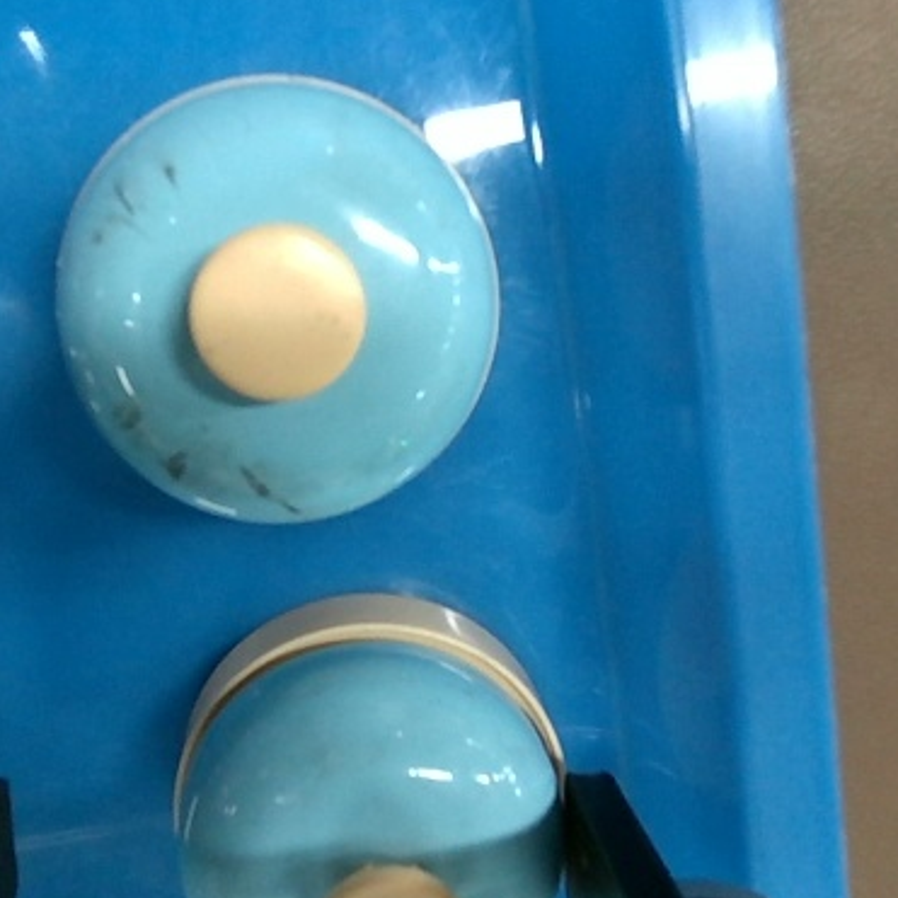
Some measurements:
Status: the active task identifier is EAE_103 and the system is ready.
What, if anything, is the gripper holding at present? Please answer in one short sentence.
The gripper is not holding anything, as its left finger is clear of every object.
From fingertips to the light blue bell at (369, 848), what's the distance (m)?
About 0.041 m.
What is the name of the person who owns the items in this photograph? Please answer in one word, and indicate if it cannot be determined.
Indeterminable
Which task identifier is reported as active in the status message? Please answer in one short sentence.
The active task identifier is EAE_103.
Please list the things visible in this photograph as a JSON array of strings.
["blue tray", "light blue domed object with a cream knob", "light blue domed object with a cream knob and a pale rim", "black gripper fingers", "brown surface"]
